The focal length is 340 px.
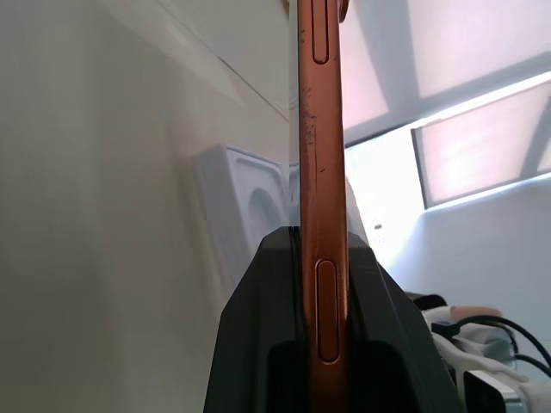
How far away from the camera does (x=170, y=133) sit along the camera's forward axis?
18.1 cm

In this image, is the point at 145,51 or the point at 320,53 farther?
the point at 145,51

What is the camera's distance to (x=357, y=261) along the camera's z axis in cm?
7.1

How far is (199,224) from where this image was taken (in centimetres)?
17.9

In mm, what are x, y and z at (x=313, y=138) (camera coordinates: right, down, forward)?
(8, -14, 68)

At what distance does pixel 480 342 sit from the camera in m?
0.265

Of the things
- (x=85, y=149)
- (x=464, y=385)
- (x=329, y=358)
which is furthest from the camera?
(x=464, y=385)

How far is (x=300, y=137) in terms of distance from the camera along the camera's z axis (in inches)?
2.72

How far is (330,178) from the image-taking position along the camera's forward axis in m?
0.065

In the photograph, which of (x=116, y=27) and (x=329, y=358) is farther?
(x=116, y=27)

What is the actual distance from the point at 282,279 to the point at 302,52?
48 millimetres

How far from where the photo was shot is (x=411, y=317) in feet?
0.199

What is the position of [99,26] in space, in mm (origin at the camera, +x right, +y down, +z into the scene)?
(-81, -84, 155)

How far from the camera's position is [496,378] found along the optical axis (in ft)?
0.684

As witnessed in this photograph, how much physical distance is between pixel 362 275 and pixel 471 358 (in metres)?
0.217

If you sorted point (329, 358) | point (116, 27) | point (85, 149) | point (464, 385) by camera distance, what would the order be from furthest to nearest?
point (464, 385) → point (116, 27) → point (85, 149) → point (329, 358)

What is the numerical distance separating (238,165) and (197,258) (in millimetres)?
84

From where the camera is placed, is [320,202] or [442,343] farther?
[442,343]

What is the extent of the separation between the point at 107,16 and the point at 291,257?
160mm

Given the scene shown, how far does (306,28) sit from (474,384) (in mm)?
234

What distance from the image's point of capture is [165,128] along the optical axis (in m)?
0.178

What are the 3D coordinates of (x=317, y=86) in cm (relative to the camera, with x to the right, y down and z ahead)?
(0.9, -2.5, 7.1)

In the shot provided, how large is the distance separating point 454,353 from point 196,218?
202 mm
